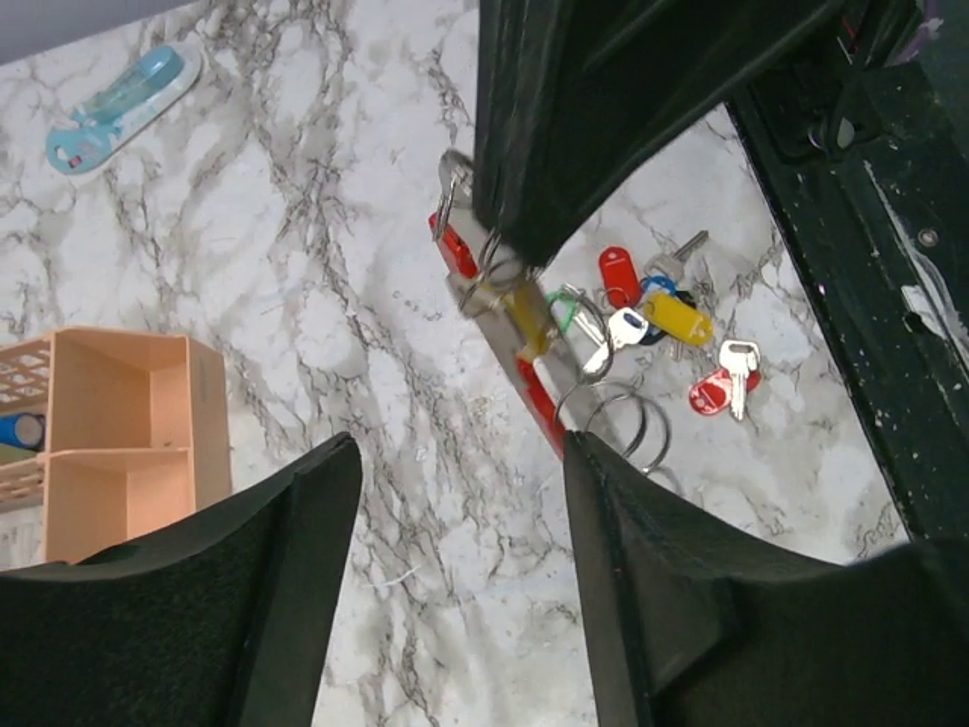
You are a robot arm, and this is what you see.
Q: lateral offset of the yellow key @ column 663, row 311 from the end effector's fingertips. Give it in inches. Right: 4.9in
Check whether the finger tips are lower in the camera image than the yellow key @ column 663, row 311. Yes
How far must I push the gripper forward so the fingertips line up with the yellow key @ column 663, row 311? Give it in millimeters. ~199mm
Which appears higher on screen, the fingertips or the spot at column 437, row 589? The fingertips
